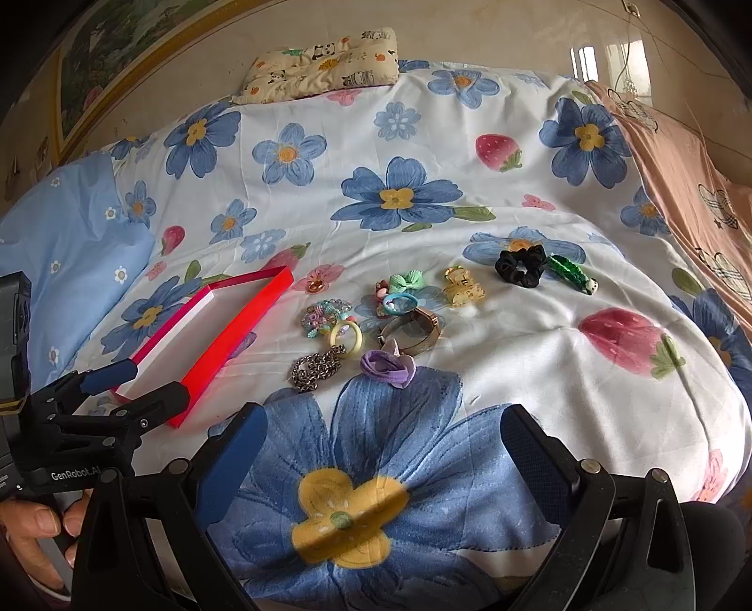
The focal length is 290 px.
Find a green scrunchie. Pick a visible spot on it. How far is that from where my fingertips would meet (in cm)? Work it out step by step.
Where the fingertips would meet: at (383, 402), depth ~ 12.9 cm
Green scrunchie: at (413, 278), depth ~ 33.8 cm
Ahead = object depth - fingertip depth = 33.8 - 12.9 = 20.9 cm
Right of the fingertips ~ 3.7 cm
Down from the fingertips ~ -8.8 cm
Total distance = sqrt(ahead**2 + right**2 + down**2) = sqrt(20.9**2 + 3.7**2 + (-8.8)**2) = 23.0 cm
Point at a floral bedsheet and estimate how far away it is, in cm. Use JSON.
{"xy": [377, 495], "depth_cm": 15.7}
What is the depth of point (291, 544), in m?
0.140
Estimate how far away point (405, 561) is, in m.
0.124
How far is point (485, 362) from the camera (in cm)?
21.3
